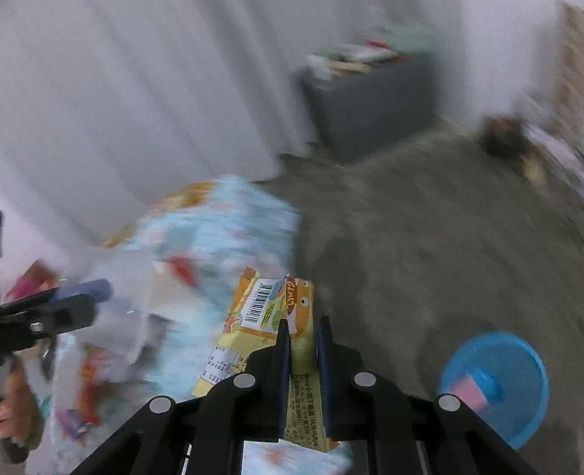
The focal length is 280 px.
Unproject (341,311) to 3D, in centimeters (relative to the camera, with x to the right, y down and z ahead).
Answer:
(15.2, 22.8, 82.2)

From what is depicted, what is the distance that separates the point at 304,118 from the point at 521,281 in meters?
1.157

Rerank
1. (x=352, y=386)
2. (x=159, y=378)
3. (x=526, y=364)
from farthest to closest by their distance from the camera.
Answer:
(x=526, y=364) → (x=159, y=378) → (x=352, y=386)

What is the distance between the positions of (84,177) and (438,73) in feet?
5.687

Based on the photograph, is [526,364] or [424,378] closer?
[526,364]

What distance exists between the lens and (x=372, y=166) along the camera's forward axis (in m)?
1.167

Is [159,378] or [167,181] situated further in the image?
[167,181]

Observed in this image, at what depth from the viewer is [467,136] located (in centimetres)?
109.1

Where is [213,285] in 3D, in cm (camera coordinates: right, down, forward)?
(-11.7, 7.1, 39.9)

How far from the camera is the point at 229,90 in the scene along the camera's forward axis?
3.239 ft

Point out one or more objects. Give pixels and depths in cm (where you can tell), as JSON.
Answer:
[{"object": "blue bin", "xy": [495, 377], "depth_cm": 49.8}, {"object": "yellow snack wrapper", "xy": [260, 319]}]

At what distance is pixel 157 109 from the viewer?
96.8 cm

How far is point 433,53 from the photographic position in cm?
91.6

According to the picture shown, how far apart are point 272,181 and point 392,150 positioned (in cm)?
59.4

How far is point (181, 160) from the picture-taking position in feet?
3.833

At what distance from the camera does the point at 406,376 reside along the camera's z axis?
2.075 feet

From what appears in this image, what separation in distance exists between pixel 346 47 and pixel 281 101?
15.89 inches

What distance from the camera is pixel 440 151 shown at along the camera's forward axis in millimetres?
1091
